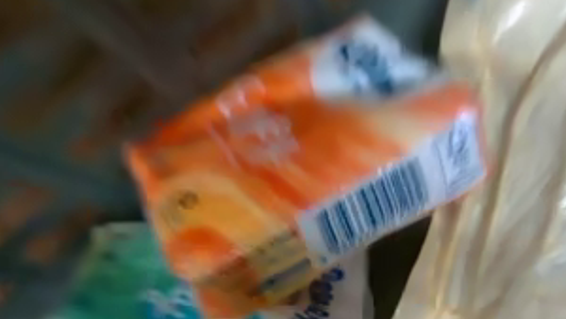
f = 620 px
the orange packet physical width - 0.05 meters.
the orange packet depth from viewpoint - 0.13 meters.
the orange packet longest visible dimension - 0.07 meters.
